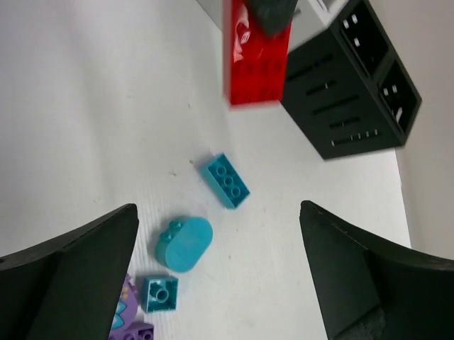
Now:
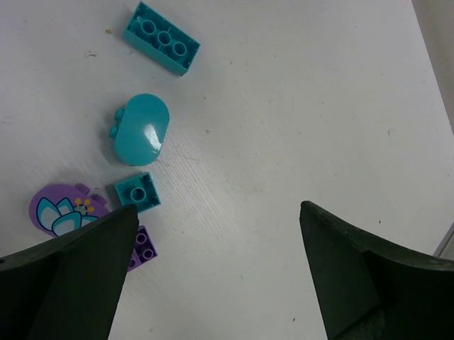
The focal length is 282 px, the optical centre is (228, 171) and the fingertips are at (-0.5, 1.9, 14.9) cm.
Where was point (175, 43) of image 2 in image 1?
[234, 187]
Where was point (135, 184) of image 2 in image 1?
[163, 286]
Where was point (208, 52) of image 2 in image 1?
[252, 197]
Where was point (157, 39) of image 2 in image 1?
[223, 180]
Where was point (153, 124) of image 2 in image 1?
[198, 242]
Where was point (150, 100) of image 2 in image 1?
[204, 224]
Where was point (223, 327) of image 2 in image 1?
out of view
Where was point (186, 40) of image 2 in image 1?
[242, 186]
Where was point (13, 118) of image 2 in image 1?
[101, 201]
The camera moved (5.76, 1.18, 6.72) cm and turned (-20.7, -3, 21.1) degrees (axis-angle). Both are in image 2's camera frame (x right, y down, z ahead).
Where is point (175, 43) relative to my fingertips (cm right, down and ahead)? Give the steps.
In image 1: (234, 187)
Lens distortion: small
With the camera's turn undone = (234, 187) rotated by (20.7, 3, -21.1) degrees = (236, 78)
Parallax in x = 236 − 175 = 61 px
Pixels from centre = 236 − 228 = 8 px
Depth = (focal length × move right − pixels from centre × move ahead) / parallax = (282 × 5.76 − 8 × 6.72) / 61 = (1624.32 − 53.76) / 61 = 1570.56 / 61 = 25.7 cm
Right of the camera = (x − centre x) × depth / focal length = (175 − 228) × 25.7 / 282 = -4.8 cm
Down from the camera = (y − centre y) × depth / focal length = (43 − 171) × 25.7 / 282 = -11.7 cm
From the fingertips = (right, down, depth) − fingertips = (-4.8, -11.7, 25.7) − (-0.5, 1.9, 14.9) = (-4.3, -13.6, 10.8) cm
Between the fingers? no
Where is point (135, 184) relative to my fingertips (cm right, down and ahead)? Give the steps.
In image 1: (163, 286)
Lens distortion: small
With the camera's turn undone = (163, 286) rotated by (20.7, 3, -21.1) degrees = (207, 191)
Parallax in x = 207 − 135 = 72 px
Pixels from centre = 207 − 228 = -21 px
Depth = (focal length × move right − pixels from centre × move ahead) / parallax = (282 × 5.76 − (-21) × 6.72) / 72 = (1624.32 − (-141.12)) / 72 = 1765.44 / 72 = 24.5 cm
Right of the camera = (x − centre x) × depth / focal length = (135 − 228) × 24.5 / 282 = -8.1 cm
Down from the camera = (y − centre y) × depth / focal length = (184 − 171) × 24.5 / 282 = 1.1 cm
From the fingertips = (right, down, depth) − fingertips = (-8.1, 1.1, 24.5) − (-0.5, 1.9, 14.9) = (-7.6, -0.8, 9.6) cm
Between the fingers? no
